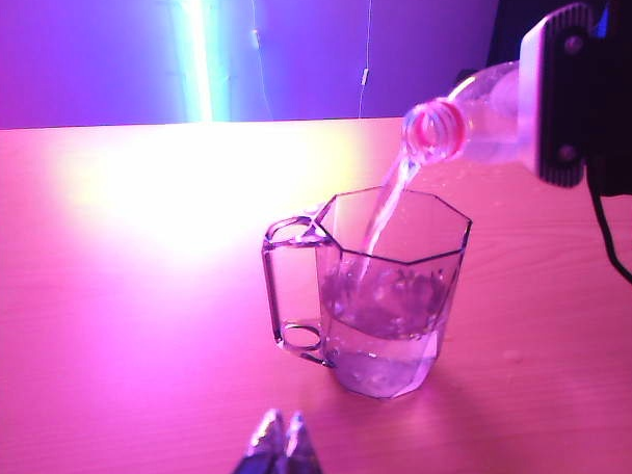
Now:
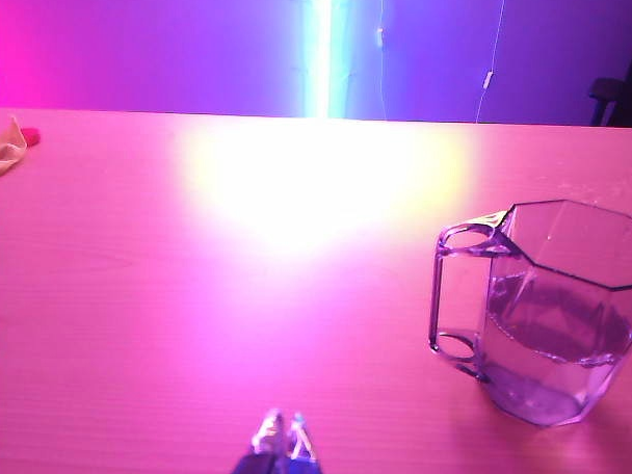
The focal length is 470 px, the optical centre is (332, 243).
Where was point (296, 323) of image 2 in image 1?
[149, 337]
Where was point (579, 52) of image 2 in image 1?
[443, 47]
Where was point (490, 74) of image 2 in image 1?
[366, 71]
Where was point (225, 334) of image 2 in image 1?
[67, 360]
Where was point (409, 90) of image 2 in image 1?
[291, 90]
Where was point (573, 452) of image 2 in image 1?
[413, 418]
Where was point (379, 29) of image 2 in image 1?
[254, 30]
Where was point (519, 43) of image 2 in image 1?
[389, 40]
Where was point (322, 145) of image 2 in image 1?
[187, 150]
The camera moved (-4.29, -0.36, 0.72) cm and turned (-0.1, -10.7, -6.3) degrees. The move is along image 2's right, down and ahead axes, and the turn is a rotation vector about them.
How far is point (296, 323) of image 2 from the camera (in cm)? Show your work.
Match in image 1: (149, 337)
Lens distortion: small
With the camera's turn undone = (149, 337) rotated by (0.1, 10.7, 6.3) degrees = (236, 316)
Disparity in x = 236 - 296 = -60 px
Pixels from centre = 236 - 332 = -96 px
Depth = (focal length * move right - pixels from centre * move ahead) / disparity = (470 * (-4.29) - (-96) * 0.72) / (-60) = (-2016.3 - (-69.12)) / (-60) = -1947.18 / (-60) = 32.5 cm
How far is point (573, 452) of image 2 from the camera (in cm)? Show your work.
Match in image 1: (413, 418)
Lens distortion: small
With the camera's turn undone = (413, 418) rotated by (0.1, 10.7, 6.3) degrees = (486, 439)
Disparity in x = 486 - 573 = -87 px
Pixels from centre = 486 - 332 = 154 px
Depth = (focal length * move right - pixels from centre * move ahead) / disparity = (470 * (-4.29) - 154 * 0.72) / (-87) = (-2016.3 - 110.88) / (-87) = -2127.18 / (-87) = 24.5 cm
